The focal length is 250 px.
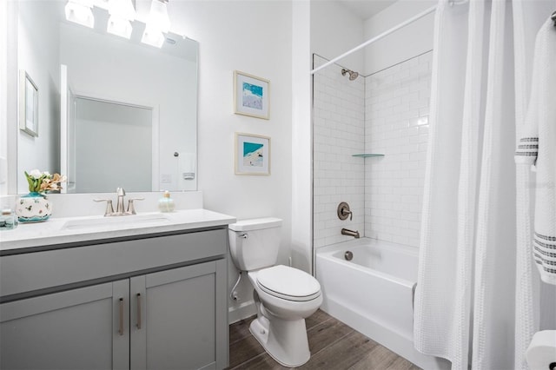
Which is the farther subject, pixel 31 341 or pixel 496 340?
pixel 496 340

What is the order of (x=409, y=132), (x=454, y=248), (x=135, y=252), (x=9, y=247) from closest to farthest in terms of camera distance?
(x=9, y=247) < (x=135, y=252) < (x=454, y=248) < (x=409, y=132)

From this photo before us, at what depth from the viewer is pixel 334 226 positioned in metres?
2.40

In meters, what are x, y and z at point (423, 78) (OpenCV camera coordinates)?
(1.28, -0.93, 2.23)

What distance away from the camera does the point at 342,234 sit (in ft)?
8.00

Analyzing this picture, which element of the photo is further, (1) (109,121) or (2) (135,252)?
(1) (109,121)

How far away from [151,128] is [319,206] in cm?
145

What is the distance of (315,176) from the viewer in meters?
2.25

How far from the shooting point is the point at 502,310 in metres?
1.18

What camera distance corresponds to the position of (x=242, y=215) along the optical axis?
2.05m

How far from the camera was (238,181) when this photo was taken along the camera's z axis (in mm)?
2043

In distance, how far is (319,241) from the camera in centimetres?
227

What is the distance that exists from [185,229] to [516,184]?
4.84 feet

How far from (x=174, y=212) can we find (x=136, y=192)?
0.26 meters

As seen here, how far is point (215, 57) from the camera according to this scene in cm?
193

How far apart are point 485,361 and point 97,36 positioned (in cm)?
262

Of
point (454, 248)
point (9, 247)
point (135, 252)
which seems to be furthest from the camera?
point (454, 248)

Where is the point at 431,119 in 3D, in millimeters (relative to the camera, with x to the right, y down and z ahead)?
(828, -354, 1375)

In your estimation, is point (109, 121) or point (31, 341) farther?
point (109, 121)

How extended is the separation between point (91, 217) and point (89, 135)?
0.48 metres

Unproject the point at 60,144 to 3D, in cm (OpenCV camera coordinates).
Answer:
(-122, -23, 142)

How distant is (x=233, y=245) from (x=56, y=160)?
1151 mm

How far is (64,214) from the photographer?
1.41m
